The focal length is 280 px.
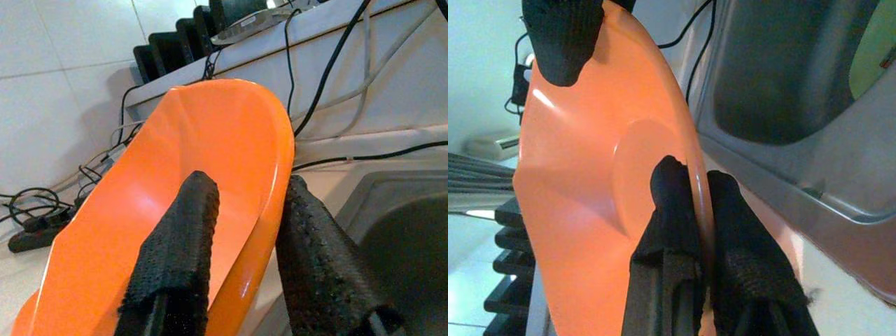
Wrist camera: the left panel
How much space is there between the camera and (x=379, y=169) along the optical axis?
0.381m

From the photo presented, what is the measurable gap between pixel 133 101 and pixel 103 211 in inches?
22.79

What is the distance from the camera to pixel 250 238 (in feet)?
0.250

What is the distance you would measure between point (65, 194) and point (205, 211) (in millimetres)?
707

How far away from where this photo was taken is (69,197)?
2.206 ft

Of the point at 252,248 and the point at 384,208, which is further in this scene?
the point at 384,208

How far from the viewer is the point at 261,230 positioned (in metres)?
0.077

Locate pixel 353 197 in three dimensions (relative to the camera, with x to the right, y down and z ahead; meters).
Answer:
(0.158, 0.039, 0.337)

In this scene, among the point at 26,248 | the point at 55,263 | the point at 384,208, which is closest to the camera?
the point at 55,263

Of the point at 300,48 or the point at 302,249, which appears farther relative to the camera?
the point at 300,48

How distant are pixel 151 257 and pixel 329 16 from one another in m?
0.416

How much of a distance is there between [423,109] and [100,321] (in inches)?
16.77

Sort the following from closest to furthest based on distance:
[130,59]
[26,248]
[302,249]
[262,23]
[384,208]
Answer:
[302,249], [384,208], [262,23], [26,248], [130,59]

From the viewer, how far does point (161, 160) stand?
0.766 ft

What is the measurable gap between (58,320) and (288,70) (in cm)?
42.6

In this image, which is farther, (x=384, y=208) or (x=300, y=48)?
(x=300, y=48)

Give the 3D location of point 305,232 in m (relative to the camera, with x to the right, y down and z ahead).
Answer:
(0.021, 0.017, 0.071)

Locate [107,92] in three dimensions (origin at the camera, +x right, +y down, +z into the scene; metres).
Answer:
(-0.313, -0.199, 0.756)

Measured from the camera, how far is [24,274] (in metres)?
0.422

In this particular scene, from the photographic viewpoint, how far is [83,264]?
21.5 centimetres

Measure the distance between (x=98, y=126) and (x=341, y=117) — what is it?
1.956ft

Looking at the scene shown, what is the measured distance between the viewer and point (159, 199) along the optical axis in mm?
235

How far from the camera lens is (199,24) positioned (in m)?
0.602
